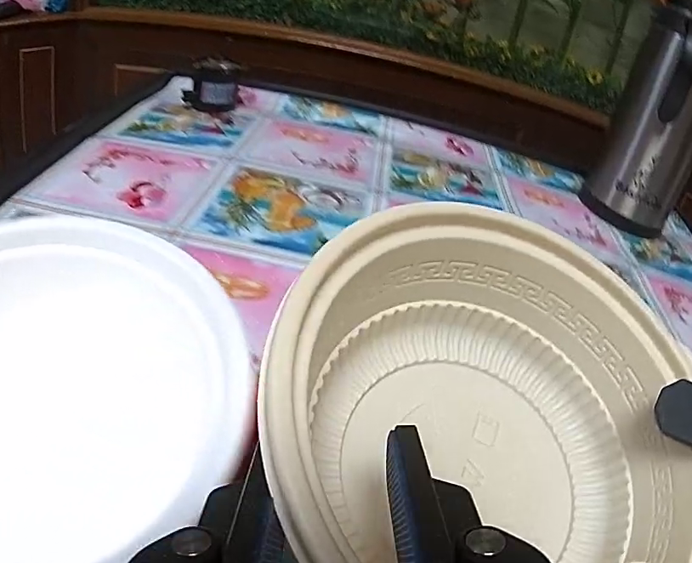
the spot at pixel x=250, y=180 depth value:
46.7cm
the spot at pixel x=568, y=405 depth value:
16.9cm
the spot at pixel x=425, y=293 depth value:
16.5cm
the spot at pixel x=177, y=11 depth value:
123.6cm
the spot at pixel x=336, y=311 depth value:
13.3cm
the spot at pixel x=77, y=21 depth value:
120.9cm
